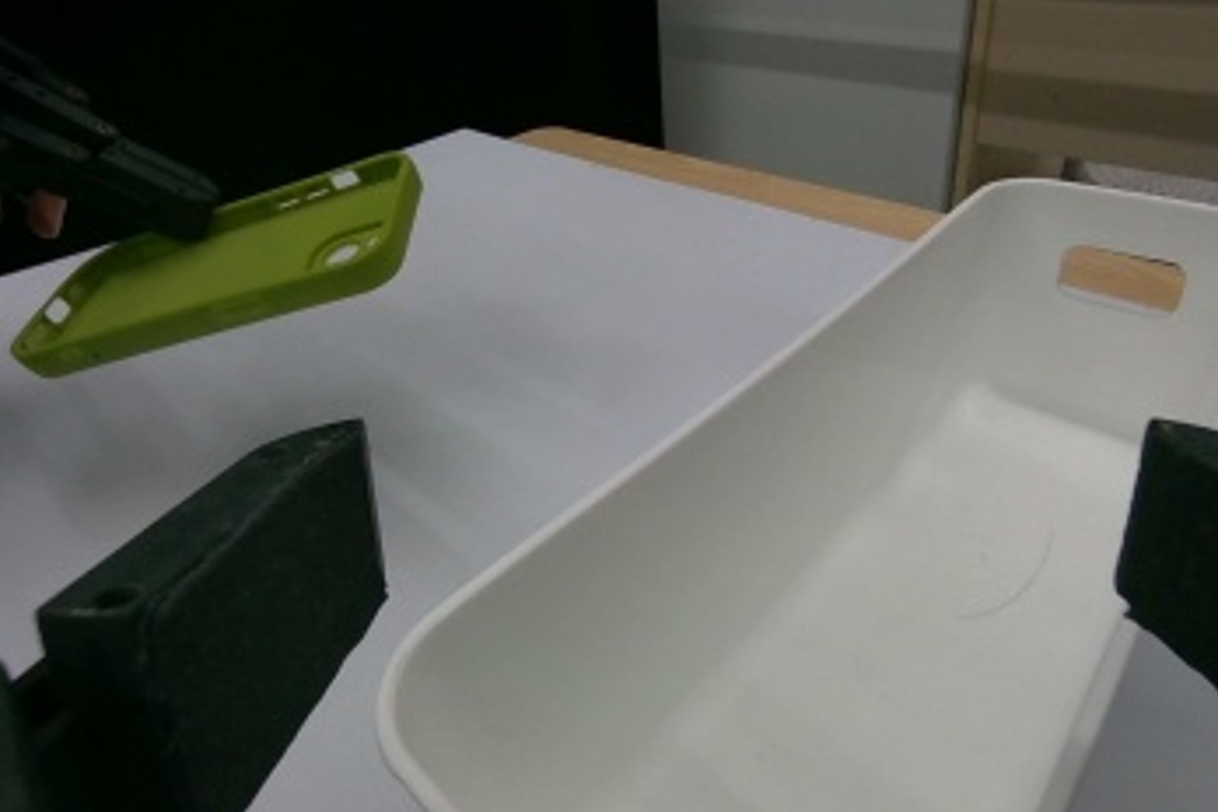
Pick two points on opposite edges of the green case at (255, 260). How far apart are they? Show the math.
Actual span ≈ 15.6 cm
Edges: (18, 337), (415, 209)
Span in the image = sqrt((415 - 18)^2 + (337 - 209)^2) = 417 px
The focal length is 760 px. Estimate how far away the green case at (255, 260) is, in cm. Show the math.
Distance from the camera = focal length * actual span / span in the image = 760 * 15.6 / 417 = 28.4 cm
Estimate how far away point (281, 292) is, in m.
0.253
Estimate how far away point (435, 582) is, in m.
0.265
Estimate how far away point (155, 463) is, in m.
0.334
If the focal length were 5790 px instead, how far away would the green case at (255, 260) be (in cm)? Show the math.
Distance from the camera = focal length * actual span / span in the image = 5790 * 15.6 / 417 = 216.6 cm
